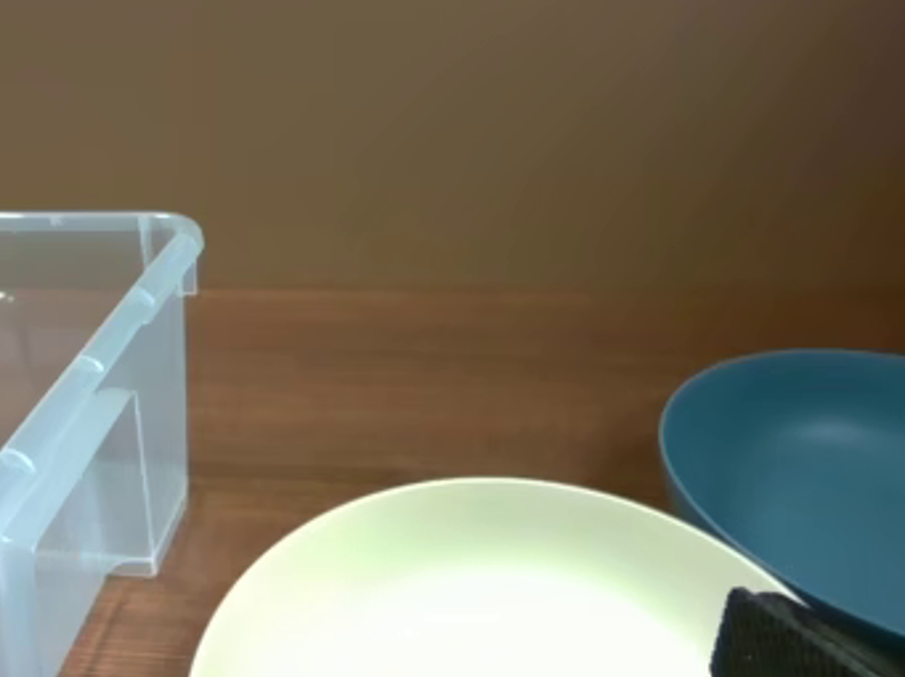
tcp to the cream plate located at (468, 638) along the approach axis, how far 17.2 centimetres
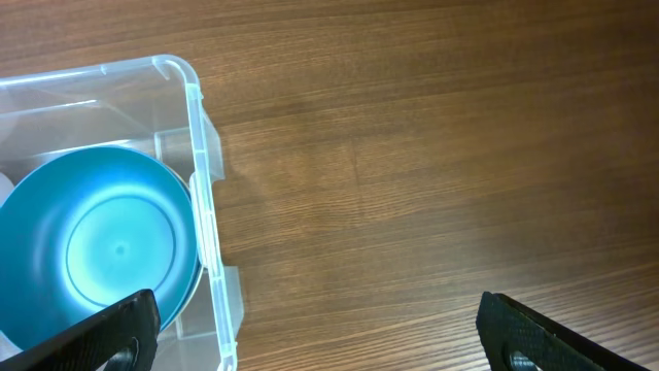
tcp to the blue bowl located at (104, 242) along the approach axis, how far 22.5 centimetres
